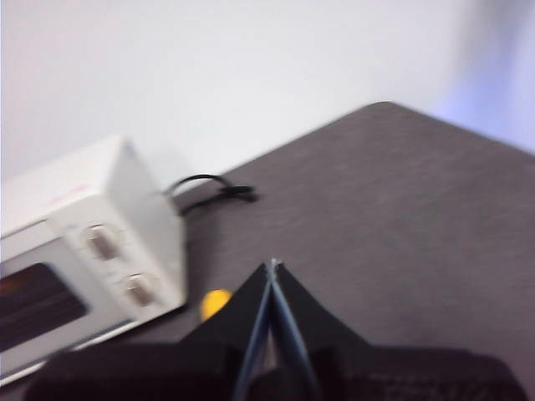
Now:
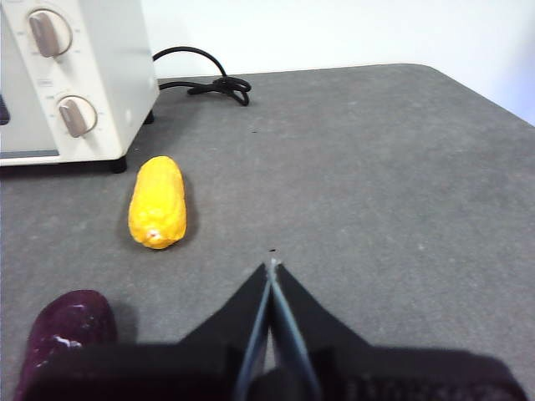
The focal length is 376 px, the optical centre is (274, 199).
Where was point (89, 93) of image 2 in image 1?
[144, 268]
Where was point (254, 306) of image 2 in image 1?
on the gripper
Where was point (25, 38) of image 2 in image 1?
[84, 250]
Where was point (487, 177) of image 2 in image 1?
[476, 210]
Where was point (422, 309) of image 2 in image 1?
hidden
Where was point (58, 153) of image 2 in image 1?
[134, 319]
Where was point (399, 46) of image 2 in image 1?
[358, 94]
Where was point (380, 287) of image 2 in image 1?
hidden
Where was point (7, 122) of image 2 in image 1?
[92, 311]
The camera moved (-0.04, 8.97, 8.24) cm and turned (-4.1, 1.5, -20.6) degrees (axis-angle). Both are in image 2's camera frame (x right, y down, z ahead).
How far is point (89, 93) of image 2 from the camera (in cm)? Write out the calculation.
Match in image 1: (144, 268)
Lens distortion: small
Corrected for the turn = (144, 268) rotated by (4.1, -1.5, 20.6) degrees = (123, 190)
Shift in y = 190 - 93 = 97 px
Pixels from centre = 190 - 199 = -9 px
Depth = (focal length · move down - pixels from centre · move ahead) / shift = (376 · 8.97 - (-9) · 8.24) / 97 = (3372.72 - (-74.16)) / 97 = 3446.88 / 97 = 35.5 cm
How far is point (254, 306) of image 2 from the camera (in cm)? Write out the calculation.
Match in image 1: it moves with the camera, so can't triangulate
Depth ≈ 9.6 cm
